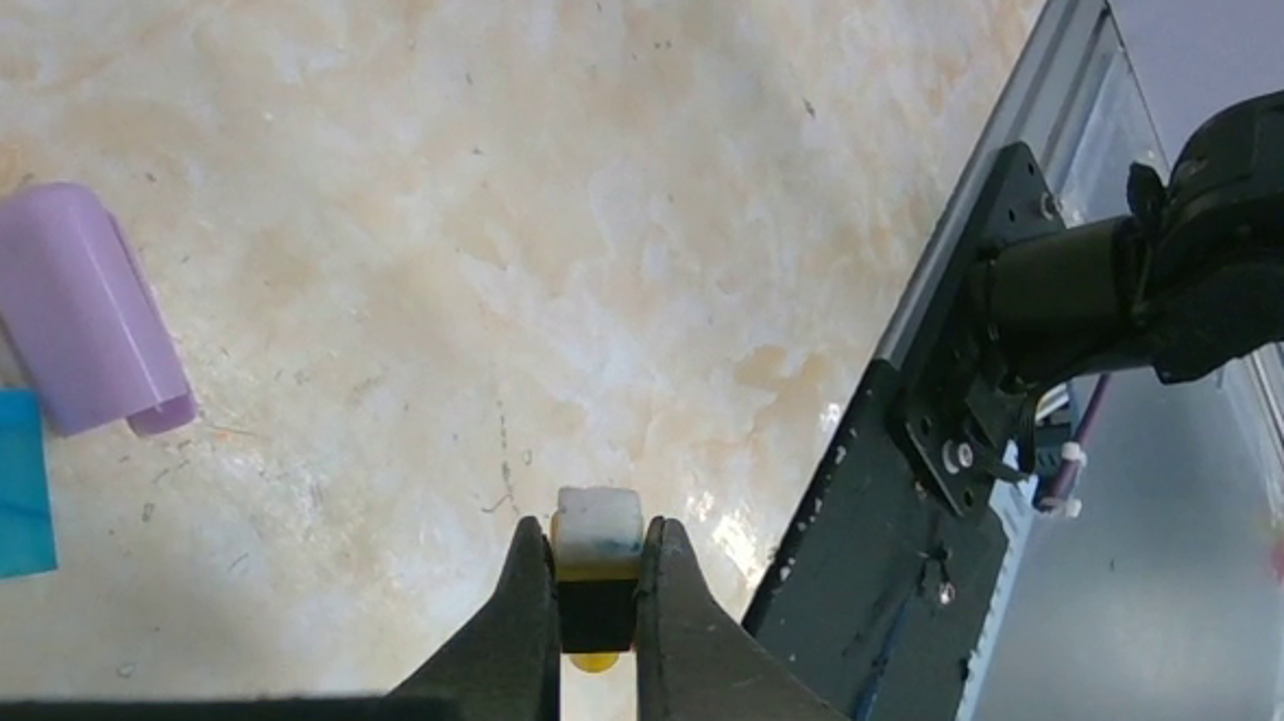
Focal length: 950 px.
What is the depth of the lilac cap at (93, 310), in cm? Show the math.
Real span ≈ 2.3 cm
Opposite edges: (16, 347), (147, 286)
Apparent span = sqrt((147 - 16)^2 + (347 - 286)^2) = 145 px
Distance from the camera = focal length * real span / apparent span = 950 * 2.3 / 145 = 15.1 cm
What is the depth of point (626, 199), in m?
0.274
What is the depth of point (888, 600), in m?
0.343
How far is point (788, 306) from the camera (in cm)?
32.5
